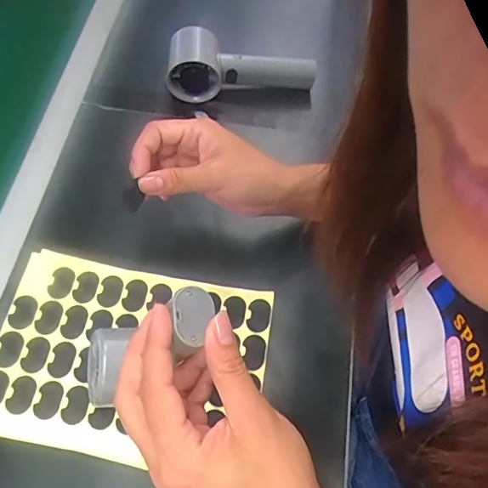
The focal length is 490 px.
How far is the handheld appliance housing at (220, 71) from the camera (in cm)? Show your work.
Opposite edges: (169, 46), (312, 87)
Physical size ≈ 16.3 cm
Apparent size = √((312 - 169)² + (87 - 46)²) = 149 px
Depth = focal length × physical size / apparent size = 490 × 16.3 / 149 = 53.6 cm
